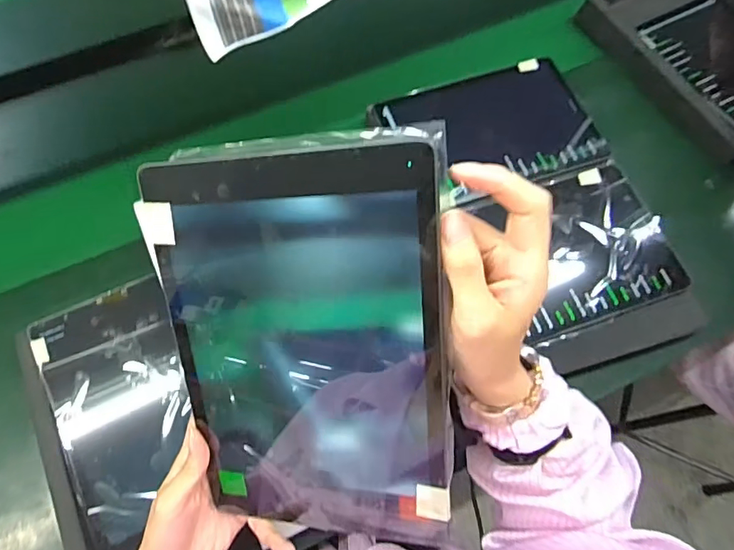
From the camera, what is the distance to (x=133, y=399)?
1.523ft

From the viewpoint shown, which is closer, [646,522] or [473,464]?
[473,464]

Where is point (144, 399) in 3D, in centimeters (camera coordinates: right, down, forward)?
(-22.0, 12.3, 46.6)

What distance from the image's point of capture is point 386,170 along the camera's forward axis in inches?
9.69

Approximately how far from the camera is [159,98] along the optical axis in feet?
2.47

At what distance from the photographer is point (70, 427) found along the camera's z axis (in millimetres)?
440

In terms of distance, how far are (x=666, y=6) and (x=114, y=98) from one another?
871 millimetres

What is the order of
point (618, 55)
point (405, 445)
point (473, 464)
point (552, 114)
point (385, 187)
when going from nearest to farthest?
point (385, 187) < point (405, 445) < point (473, 464) < point (552, 114) < point (618, 55)

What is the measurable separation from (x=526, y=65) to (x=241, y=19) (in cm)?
44.7

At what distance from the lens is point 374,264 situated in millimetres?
266

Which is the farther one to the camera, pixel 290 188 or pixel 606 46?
pixel 606 46

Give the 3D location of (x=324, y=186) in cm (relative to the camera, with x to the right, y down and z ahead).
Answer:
(-2.3, -4.5, 25.4)

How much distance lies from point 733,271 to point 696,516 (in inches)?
25.16

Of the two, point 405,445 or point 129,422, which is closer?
point 405,445

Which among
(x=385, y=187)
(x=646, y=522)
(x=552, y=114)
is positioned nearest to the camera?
(x=385, y=187)

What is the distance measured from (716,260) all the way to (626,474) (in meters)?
0.50

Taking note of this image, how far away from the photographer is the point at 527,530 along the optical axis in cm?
37.8

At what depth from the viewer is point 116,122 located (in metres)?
0.71

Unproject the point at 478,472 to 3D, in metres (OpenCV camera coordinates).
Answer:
(0.081, 0.148, 0.384)

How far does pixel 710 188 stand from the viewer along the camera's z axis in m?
0.73

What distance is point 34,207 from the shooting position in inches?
20.05

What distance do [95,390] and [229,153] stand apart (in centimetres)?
32.7

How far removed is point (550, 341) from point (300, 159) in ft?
1.28
